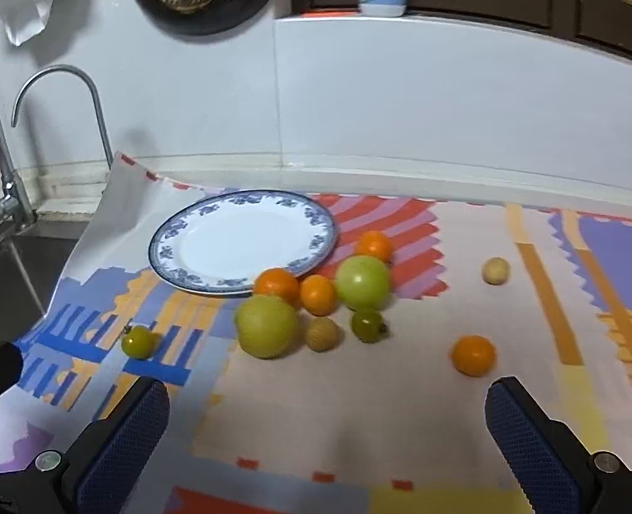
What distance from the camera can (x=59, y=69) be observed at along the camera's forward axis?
1.176ft

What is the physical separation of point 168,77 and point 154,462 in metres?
0.48

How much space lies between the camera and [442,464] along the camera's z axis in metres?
0.21

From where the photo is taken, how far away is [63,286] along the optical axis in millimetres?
421

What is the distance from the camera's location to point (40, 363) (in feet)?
0.94

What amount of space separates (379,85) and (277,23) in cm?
15.0

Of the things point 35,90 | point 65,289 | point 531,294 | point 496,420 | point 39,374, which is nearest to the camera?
point 496,420

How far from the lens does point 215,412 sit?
259mm

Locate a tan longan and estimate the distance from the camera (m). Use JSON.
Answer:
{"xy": [322, 334], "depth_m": 0.300}

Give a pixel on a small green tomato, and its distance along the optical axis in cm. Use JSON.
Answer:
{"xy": [368, 325], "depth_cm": 30.2}

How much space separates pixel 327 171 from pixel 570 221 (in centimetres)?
34.9

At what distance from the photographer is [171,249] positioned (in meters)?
0.43

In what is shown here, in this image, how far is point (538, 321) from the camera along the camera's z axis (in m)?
0.32

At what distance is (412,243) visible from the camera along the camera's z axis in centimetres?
43.5

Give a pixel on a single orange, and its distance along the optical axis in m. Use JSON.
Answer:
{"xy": [473, 354], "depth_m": 0.266}

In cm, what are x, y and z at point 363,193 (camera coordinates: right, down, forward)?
(6.4, -8.6, 51.5)

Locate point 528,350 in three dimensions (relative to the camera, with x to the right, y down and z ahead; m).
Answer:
(0.183, 0.080, 0.291)

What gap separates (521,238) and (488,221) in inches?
1.98

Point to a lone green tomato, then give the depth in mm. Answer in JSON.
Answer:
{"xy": [137, 341], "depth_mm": 292}

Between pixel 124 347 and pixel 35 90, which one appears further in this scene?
pixel 35 90

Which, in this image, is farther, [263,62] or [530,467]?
[263,62]
